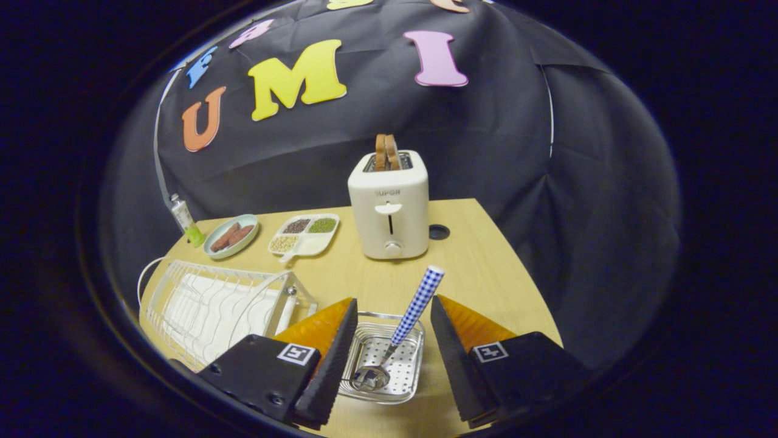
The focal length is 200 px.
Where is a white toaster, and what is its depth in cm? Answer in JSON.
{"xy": [390, 192], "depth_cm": 26.0}
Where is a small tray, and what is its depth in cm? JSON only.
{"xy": [312, 242], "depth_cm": 39.0}
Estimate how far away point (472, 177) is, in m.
0.576
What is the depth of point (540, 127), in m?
0.443
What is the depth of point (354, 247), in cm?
38.6
